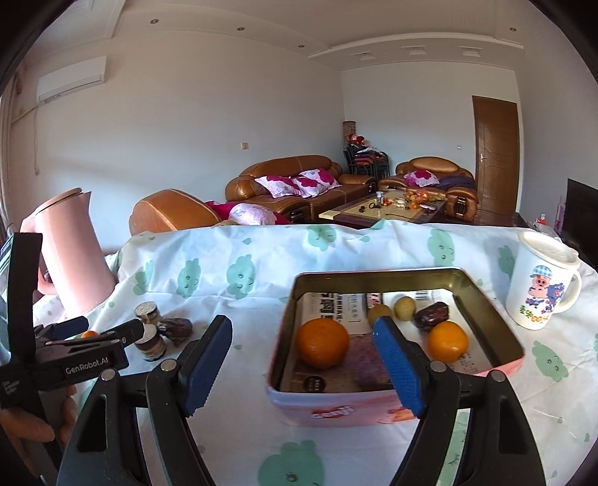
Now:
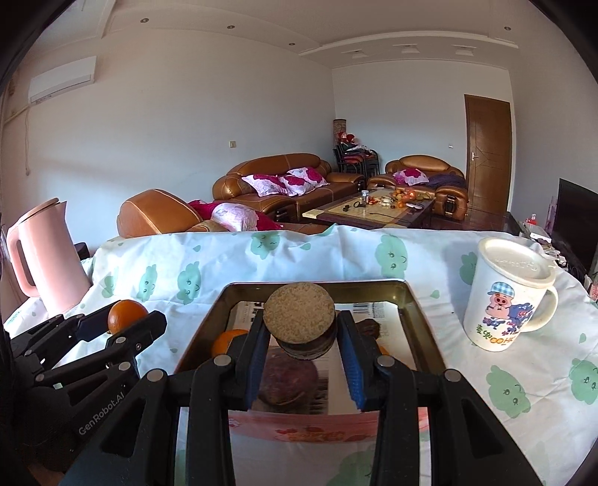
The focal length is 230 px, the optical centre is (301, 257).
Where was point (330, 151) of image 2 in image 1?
[340, 153]
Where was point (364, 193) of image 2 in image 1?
[379, 194]
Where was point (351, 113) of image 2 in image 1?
[361, 115]
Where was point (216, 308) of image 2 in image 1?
[291, 299]
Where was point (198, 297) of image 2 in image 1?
[252, 291]
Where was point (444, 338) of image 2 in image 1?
hidden
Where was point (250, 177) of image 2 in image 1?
[264, 178]
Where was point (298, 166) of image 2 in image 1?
[310, 167]
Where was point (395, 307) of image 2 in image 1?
[450, 294]
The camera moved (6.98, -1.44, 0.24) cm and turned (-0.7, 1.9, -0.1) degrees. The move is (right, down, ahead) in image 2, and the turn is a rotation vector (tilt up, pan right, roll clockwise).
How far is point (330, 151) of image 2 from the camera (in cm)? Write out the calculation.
Match in image 1: (340, 153)
Lens distortion: too large to triangulate
Estimated depth ~ 415.8 cm
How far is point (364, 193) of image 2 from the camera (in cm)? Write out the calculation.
Match in image 1: (379, 194)
Lens distortion: small
With the camera's turn undone = (379, 194) rotated by (0.7, -1.9, 0.1) degrees = (371, 192)
Parallax in x = 371 - 364 = 7 px, too small to triangulate
Estimated depth ~ 183.3 cm
